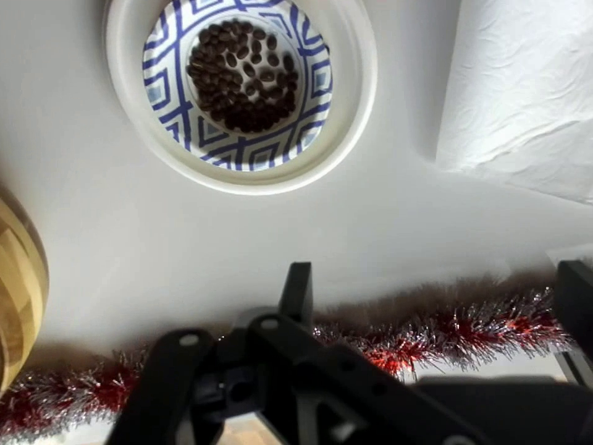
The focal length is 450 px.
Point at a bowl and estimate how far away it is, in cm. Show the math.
Position in the image: (317, 80)
Edge pixels: (144, 86), (332, 86)
Size in pixels = 332 − 144 = 188 px
Real size ≈ 15.8 cm
Distance from the camera = focal length × real size ÷ size in pixels = 450 × 15.8 ÷ 188 = 37.8 cm
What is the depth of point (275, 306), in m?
0.531
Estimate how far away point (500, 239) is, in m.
0.480
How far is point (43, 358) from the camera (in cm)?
57.9
